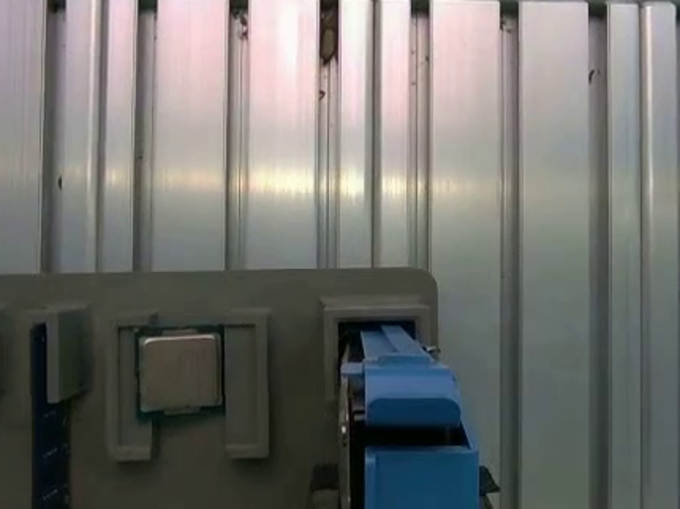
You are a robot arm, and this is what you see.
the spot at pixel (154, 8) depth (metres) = 0.282
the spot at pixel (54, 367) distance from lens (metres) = 0.244
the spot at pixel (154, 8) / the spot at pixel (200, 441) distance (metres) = 0.191
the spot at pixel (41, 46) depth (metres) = 0.277
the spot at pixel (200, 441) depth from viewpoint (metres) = 0.263
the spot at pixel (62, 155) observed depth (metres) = 0.278
